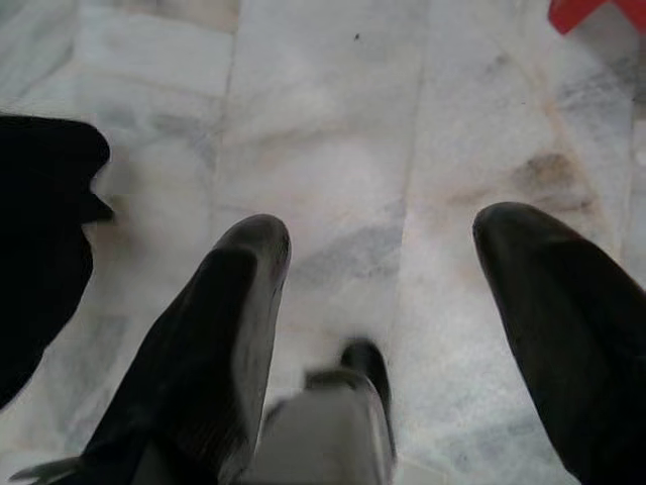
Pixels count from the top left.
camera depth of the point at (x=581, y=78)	62 centimetres
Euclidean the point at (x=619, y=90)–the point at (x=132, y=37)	83 centimetres
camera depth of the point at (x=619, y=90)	61 centimetres
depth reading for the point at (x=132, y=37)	75 centimetres
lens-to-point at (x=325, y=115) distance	67 centimetres
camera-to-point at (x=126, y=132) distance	72 centimetres
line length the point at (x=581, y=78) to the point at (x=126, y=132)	75 centimetres
